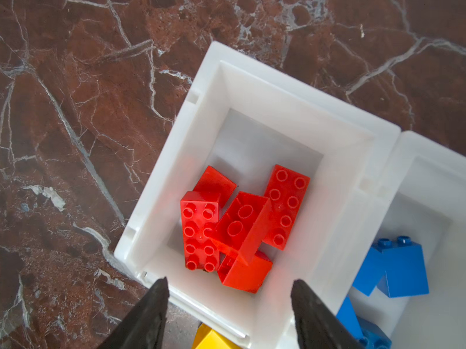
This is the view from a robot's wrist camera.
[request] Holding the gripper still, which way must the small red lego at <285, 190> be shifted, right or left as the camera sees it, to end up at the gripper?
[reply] left
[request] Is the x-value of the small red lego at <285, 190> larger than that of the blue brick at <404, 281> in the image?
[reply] no
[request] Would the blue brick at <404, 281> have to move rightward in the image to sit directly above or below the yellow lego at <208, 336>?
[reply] no
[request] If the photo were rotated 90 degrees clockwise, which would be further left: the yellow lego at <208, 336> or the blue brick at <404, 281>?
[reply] the yellow lego
